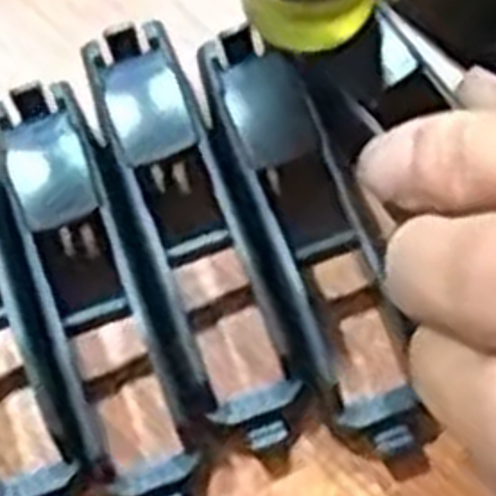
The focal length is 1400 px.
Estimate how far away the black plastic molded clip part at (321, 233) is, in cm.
22.6
